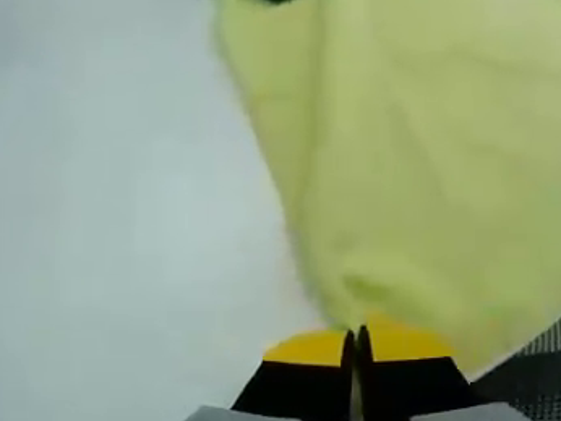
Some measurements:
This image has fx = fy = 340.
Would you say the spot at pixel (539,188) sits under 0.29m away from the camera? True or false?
true
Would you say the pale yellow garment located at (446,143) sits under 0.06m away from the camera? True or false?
false
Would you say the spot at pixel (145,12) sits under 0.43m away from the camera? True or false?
true
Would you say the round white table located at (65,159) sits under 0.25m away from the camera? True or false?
true
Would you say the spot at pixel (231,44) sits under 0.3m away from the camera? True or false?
true
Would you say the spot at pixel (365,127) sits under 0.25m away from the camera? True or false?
true
